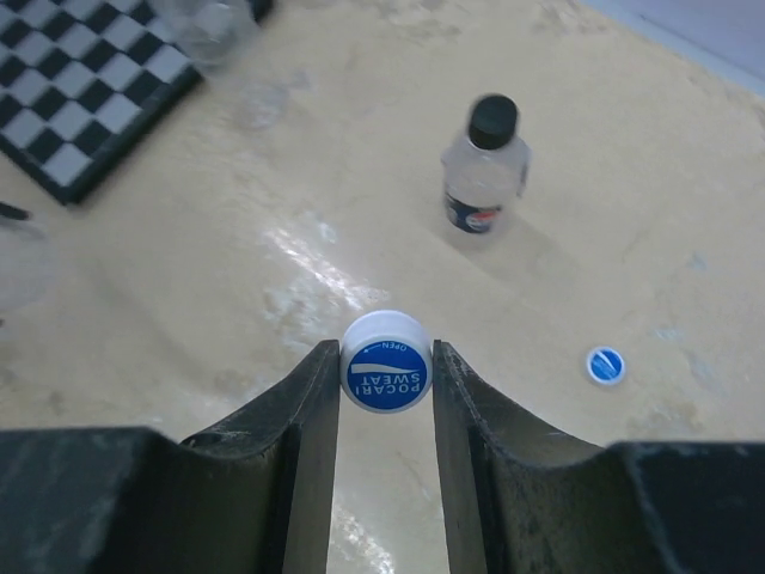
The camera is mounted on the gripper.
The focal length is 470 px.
Planning a pinch grasp on the black cap at (493,120): how wide is it?
28 millimetres
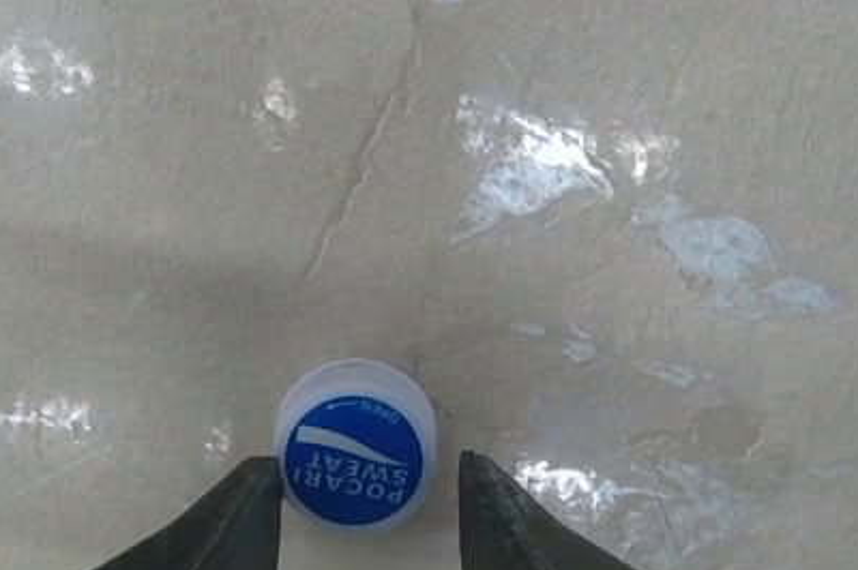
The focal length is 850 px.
Planning a pinch grasp on the loose blue cap at (357,463): how wide is it?
28 millimetres
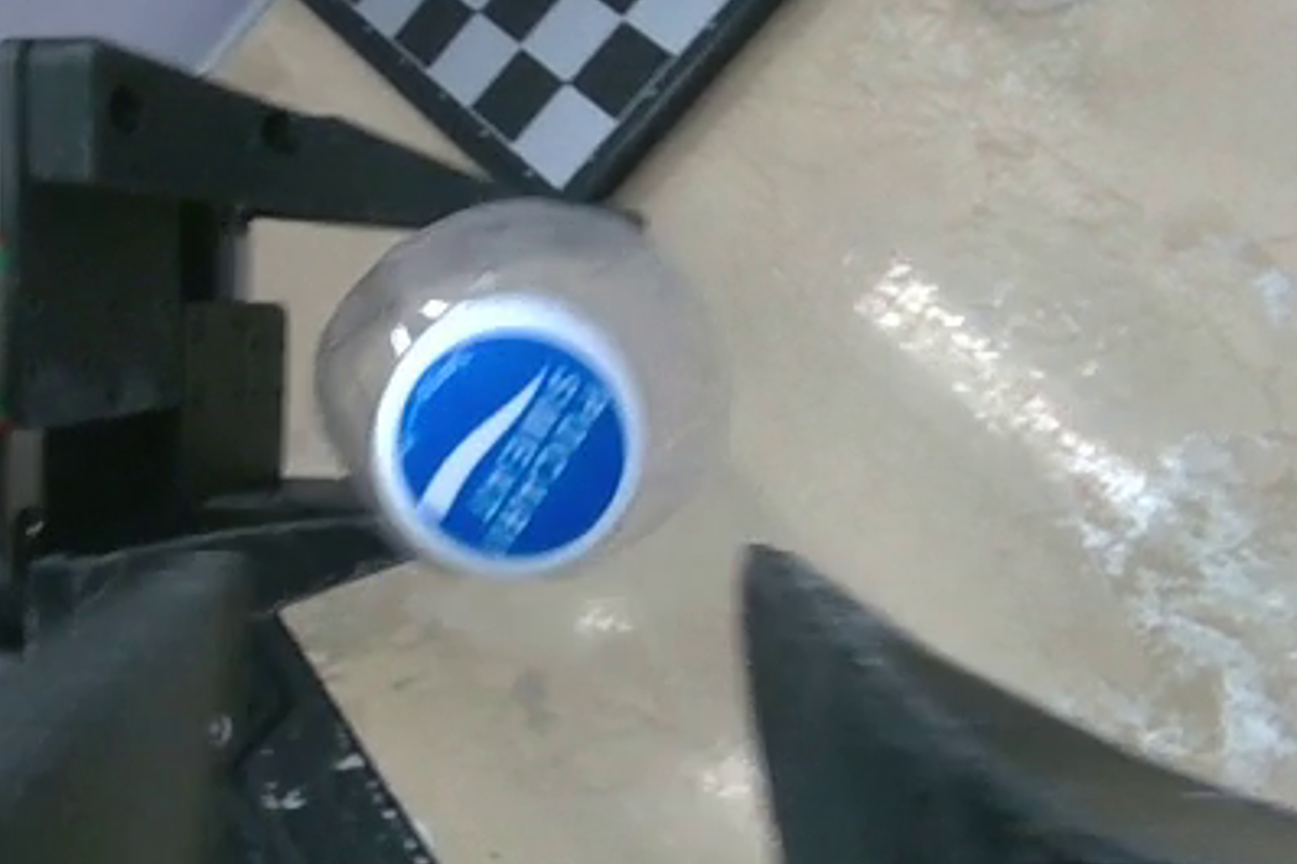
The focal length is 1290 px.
Planning a pinch grasp on the blue cap at (510,441): how wide is it?
28 millimetres
